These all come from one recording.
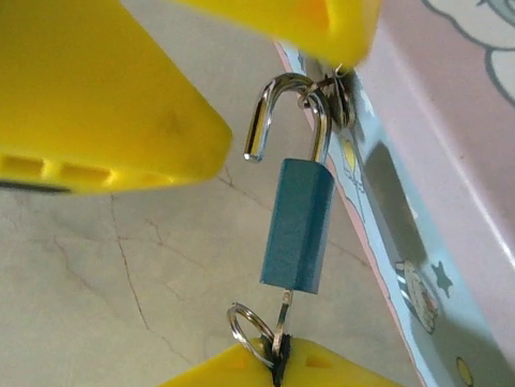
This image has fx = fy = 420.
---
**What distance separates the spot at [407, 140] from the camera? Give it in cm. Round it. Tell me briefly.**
The depth of the spot at [407, 140] is 7 cm.

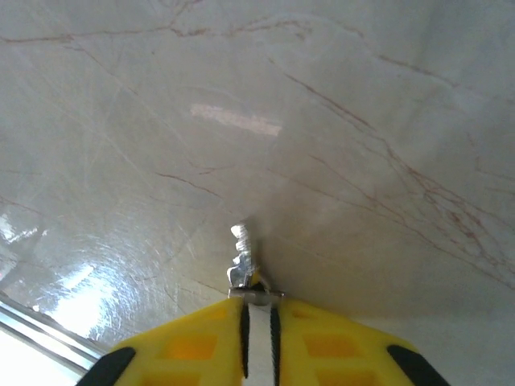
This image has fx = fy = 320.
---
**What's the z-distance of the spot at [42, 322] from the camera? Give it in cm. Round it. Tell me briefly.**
The spot at [42, 322] is at a depth of 19 cm.

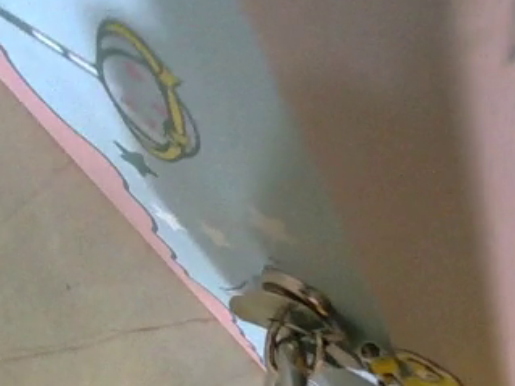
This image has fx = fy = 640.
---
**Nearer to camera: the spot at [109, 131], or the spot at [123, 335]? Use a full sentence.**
Comparing the spot at [109, 131] and the spot at [123, 335], the smaller distance from the camera belongs to the spot at [109, 131].

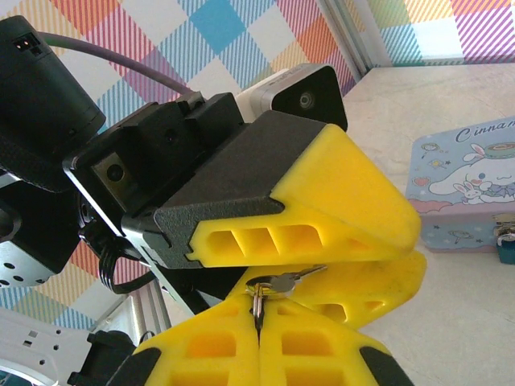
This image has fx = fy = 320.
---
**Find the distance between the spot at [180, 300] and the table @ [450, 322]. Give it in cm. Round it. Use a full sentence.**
The real-world distance between the spot at [180, 300] and the table @ [450, 322] is approximately 31 cm.

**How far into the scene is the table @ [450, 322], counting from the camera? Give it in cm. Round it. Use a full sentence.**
The table @ [450, 322] has a depth from the camera of 31 cm.

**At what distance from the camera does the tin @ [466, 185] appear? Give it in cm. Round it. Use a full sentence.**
Along the camera's viewing axis, the tin @ [466, 185] is 32 cm out.

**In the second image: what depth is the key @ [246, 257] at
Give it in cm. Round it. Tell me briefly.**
The depth of the key @ [246, 257] is 8 cm.

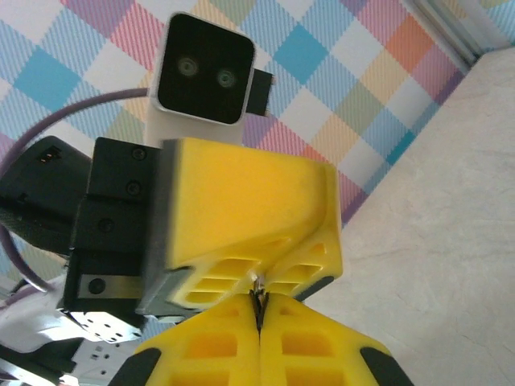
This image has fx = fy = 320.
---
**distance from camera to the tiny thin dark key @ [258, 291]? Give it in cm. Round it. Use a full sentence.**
The tiny thin dark key @ [258, 291] lies at roughly 9 cm from the camera.

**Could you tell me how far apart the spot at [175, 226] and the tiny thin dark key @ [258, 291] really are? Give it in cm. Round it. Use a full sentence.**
The distance of the spot at [175, 226] from the tiny thin dark key @ [258, 291] is about 3 cm.

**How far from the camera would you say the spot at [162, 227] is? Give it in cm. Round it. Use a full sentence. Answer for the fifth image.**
The distance between the lens and the spot at [162, 227] is 9 cm.

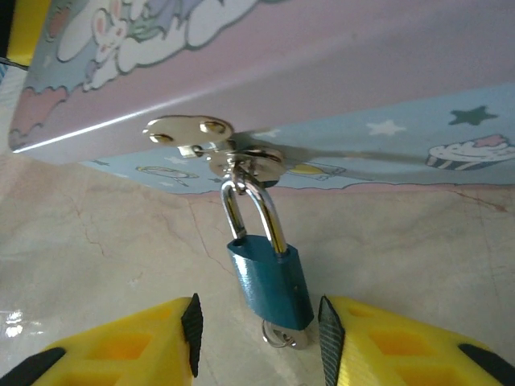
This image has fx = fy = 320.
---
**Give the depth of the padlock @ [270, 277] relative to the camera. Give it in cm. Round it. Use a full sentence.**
The estimated depth of the padlock @ [270, 277] from the camera is 9 cm.

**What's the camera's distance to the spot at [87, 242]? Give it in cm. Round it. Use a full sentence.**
Along the camera's viewing axis, the spot at [87, 242] is 21 cm out.

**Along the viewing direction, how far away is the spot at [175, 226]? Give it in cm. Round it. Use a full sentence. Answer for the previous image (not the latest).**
The image puts the spot at [175, 226] at a depth of 7 cm.

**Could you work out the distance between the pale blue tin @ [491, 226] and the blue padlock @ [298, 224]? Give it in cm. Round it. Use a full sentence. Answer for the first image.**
The vector from the pale blue tin @ [491, 226] to the blue padlock @ [298, 224] has a length of 3 cm.

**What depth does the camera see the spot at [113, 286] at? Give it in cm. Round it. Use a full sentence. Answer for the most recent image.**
In camera coordinates, the spot at [113, 286] has a depth of 18 cm.

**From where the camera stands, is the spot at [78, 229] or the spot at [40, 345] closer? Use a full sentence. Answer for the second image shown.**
Measured from the camera, the closer of the spot at [78, 229] and the spot at [40, 345] is the spot at [78, 229].

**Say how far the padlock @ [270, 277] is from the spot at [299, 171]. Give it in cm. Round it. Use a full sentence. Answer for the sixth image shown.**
The direct distance between the padlock @ [270, 277] and the spot at [299, 171] works out to 3 cm.

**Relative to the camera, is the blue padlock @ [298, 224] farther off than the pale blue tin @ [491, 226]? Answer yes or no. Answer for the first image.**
Yes.

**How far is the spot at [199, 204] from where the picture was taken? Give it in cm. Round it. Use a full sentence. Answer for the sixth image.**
The range from the camera to the spot at [199, 204] is 15 cm.

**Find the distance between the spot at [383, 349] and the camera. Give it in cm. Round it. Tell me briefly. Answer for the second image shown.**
The spot at [383, 349] sits 6 cm from the camera.

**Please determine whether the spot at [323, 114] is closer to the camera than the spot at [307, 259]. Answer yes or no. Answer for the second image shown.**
Yes.

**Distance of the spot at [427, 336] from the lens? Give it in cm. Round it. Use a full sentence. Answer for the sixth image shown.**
The distance between the lens and the spot at [427, 336] is 7 cm.

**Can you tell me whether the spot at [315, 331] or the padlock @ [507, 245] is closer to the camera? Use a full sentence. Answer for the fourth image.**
When the spot at [315, 331] and the padlock @ [507, 245] are compared by distance to the camera, the closer is the spot at [315, 331].

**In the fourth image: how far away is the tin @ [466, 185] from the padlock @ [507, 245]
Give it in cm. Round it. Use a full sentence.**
The real-world distance between the padlock @ [507, 245] and the tin @ [466, 185] is approximately 7 cm.

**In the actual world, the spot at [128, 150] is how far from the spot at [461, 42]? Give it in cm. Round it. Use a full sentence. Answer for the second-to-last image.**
The spot at [461, 42] lies at a distance from the spot at [128, 150] of about 81 cm.

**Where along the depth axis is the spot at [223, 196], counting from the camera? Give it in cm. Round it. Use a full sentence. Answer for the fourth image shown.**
The spot at [223, 196] has a depth from the camera of 8 cm.

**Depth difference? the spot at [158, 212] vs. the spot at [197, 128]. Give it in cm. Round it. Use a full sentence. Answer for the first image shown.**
How much farther the spot at [158, 212] is than the spot at [197, 128] from the camera: 4 cm.

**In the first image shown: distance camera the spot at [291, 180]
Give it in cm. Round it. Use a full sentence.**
The range from the camera to the spot at [291, 180] is 8 cm.

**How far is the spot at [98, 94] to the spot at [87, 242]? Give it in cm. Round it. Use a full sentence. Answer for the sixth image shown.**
The 3D distance between the spot at [98, 94] and the spot at [87, 242] comes to 16 cm.

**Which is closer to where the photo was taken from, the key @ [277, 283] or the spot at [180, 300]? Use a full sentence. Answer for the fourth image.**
Of the key @ [277, 283] and the spot at [180, 300], nearest the camera position is the key @ [277, 283].

